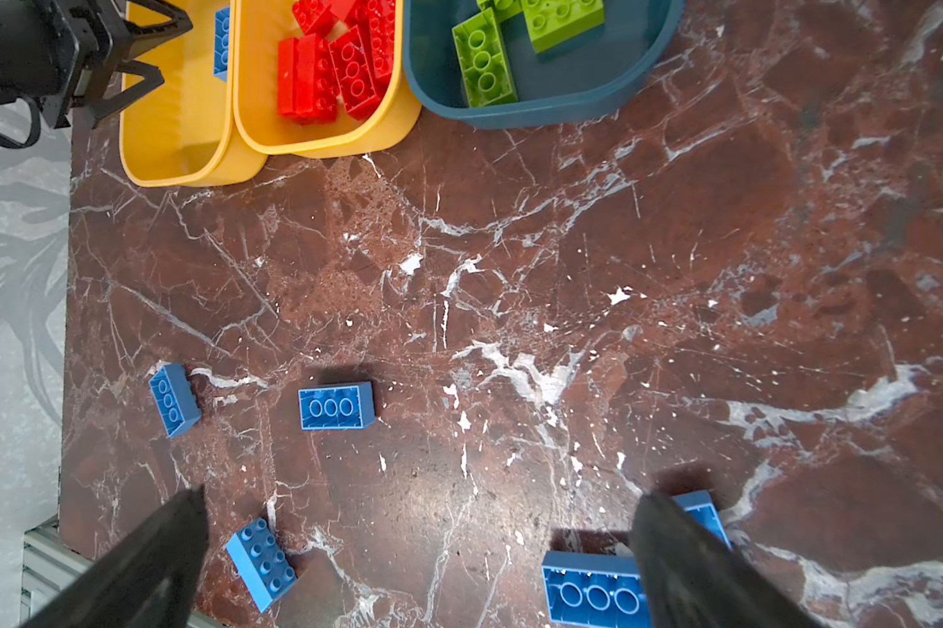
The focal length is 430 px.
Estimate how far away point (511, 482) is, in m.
0.315
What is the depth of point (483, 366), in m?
0.329
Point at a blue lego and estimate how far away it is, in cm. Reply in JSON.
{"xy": [269, 577], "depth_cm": 38.5}
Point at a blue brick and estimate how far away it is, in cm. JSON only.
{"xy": [170, 387], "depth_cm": 46.0}
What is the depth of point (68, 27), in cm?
27.9
